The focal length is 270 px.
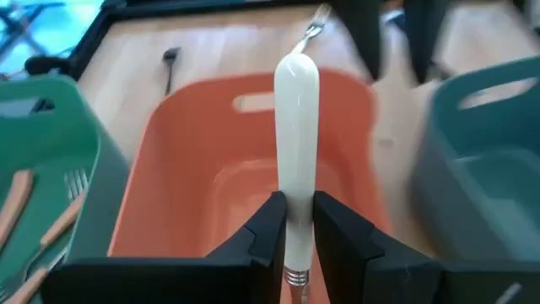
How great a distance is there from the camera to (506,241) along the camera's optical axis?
159 millimetres

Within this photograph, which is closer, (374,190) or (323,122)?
(374,190)

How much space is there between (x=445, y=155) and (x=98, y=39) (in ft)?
1.89

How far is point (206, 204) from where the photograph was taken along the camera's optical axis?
11.62 inches

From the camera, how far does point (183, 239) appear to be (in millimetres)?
249

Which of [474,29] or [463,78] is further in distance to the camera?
[474,29]

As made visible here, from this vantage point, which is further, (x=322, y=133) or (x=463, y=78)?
(x=322, y=133)

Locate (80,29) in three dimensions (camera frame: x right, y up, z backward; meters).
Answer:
(-0.356, 0.231, -0.501)

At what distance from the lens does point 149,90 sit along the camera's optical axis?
418mm

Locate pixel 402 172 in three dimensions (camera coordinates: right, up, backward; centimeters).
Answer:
(14.5, -2.0, -30.4)

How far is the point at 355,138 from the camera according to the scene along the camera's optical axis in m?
0.26

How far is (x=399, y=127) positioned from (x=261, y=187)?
186mm

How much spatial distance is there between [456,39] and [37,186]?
61.7cm

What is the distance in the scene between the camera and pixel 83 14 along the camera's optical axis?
536 millimetres

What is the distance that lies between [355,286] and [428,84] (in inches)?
15.09

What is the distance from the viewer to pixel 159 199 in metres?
0.22

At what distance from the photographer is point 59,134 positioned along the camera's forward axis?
12.72 inches

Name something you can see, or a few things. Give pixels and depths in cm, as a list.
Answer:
- cream-handled fork [296, 144]: 10.0 cm
